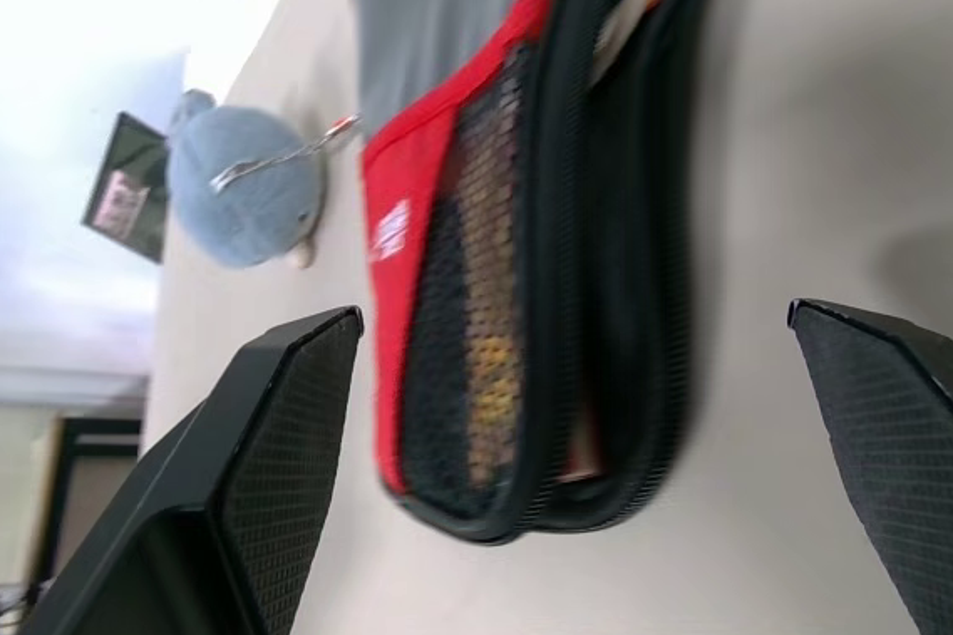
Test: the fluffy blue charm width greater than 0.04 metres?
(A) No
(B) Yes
B

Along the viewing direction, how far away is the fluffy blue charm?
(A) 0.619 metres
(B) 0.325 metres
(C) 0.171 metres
B

